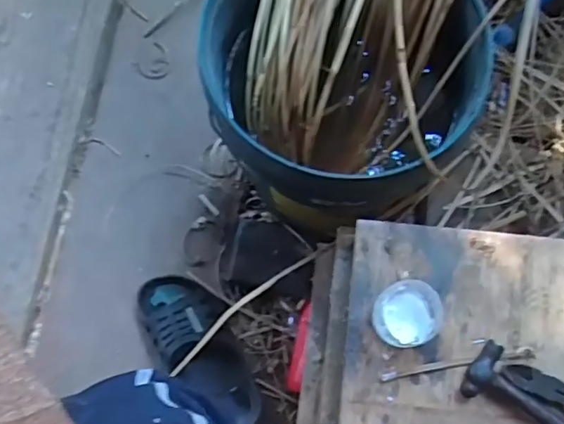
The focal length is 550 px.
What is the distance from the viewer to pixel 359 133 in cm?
68.2

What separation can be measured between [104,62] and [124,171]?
193 mm

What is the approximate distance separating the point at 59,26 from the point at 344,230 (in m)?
0.653

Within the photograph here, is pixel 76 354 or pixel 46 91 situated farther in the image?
pixel 46 91

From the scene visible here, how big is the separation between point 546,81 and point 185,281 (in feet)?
2.146

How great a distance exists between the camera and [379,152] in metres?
0.648

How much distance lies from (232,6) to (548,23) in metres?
0.652

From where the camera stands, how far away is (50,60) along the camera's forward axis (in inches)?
37.11

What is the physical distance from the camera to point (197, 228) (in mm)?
843

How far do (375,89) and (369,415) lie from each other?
382 millimetres

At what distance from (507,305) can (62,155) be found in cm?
70.3

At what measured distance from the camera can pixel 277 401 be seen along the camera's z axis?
0.768 metres

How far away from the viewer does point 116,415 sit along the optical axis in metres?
0.352

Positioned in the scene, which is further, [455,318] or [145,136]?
[145,136]

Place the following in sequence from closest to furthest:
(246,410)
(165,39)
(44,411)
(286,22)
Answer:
(44,411), (286,22), (246,410), (165,39)

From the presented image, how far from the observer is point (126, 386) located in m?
0.417

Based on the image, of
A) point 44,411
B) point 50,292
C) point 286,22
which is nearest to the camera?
point 44,411

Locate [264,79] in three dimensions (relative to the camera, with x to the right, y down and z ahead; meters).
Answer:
(-0.018, -0.142, 0.615)

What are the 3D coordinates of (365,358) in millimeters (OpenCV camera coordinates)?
(75, 131, 486)

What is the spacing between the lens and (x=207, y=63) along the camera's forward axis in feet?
1.931

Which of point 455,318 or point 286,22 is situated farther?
point 286,22

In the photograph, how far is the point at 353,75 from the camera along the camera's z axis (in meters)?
0.657

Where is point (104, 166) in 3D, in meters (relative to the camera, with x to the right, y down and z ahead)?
(-0.270, -0.068, 0.885)
